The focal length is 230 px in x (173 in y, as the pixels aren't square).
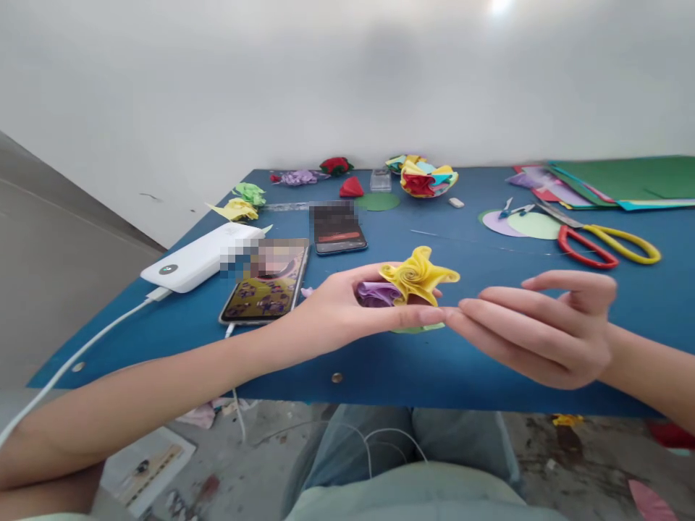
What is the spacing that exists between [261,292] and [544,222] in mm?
443

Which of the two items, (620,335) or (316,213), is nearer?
(620,335)

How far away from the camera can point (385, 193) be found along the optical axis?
0.455 metres

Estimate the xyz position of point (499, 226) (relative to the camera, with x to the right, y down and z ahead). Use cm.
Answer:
(24.5, -7.2, 34.7)

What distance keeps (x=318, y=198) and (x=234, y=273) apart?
0.866ft

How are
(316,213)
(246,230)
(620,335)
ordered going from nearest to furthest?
1. (620,335)
2. (246,230)
3. (316,213)

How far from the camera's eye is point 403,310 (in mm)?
139

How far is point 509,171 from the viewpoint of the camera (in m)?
0.501

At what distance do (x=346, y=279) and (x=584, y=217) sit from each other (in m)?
0.436

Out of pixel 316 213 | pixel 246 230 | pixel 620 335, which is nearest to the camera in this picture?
pixel 620 335

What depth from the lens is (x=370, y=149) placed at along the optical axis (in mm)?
555

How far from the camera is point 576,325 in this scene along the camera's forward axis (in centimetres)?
10.2

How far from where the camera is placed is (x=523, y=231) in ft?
1.089

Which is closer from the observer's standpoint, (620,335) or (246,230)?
(620,335)

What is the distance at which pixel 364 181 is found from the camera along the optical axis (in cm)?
51.1

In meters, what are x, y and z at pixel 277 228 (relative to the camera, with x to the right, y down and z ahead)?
(-0.116, -0.070, 0.399)

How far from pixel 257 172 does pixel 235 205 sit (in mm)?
269

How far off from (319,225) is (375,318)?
28.2cm

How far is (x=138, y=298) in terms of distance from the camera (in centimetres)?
30.7

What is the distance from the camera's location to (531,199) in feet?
1.290

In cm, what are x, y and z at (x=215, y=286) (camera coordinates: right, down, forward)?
(-16.0, 4.2, 29.6)

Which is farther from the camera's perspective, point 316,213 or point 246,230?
point 316,213

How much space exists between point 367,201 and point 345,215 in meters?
0.069
